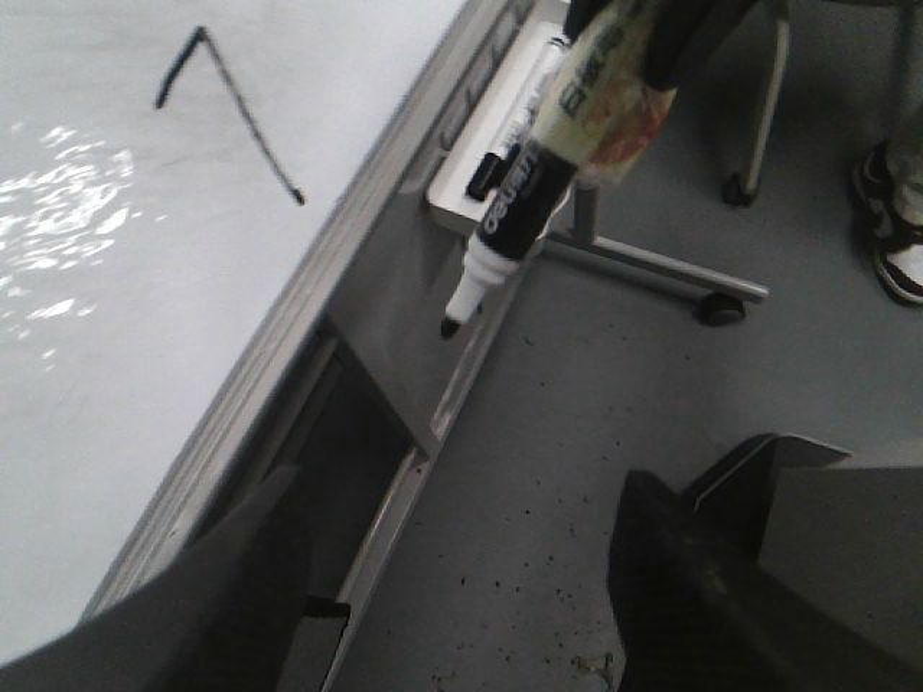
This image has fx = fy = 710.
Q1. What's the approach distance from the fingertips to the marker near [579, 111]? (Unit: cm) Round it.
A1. 7 centimetres

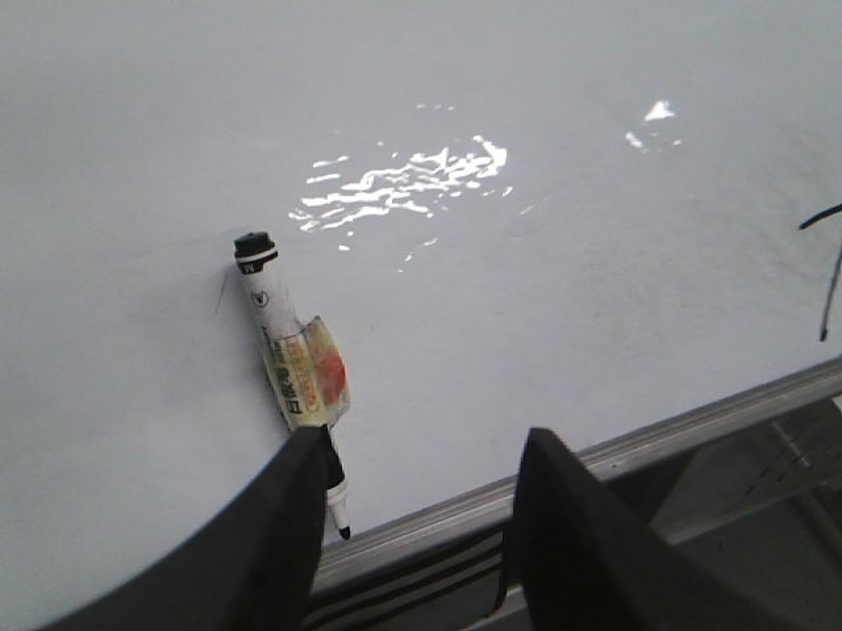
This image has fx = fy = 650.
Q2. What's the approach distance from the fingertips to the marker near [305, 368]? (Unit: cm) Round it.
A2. 13 centimetres

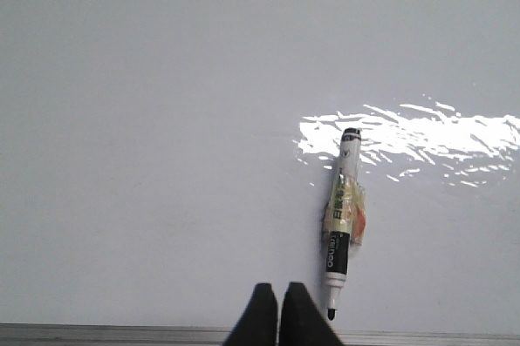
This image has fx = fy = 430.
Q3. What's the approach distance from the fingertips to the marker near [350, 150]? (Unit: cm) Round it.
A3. 20 centimetres

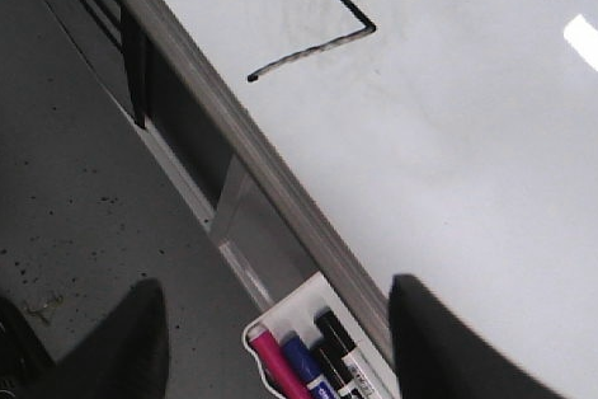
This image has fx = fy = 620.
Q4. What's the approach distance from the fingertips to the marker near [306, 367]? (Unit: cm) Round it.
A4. 26 centimetres

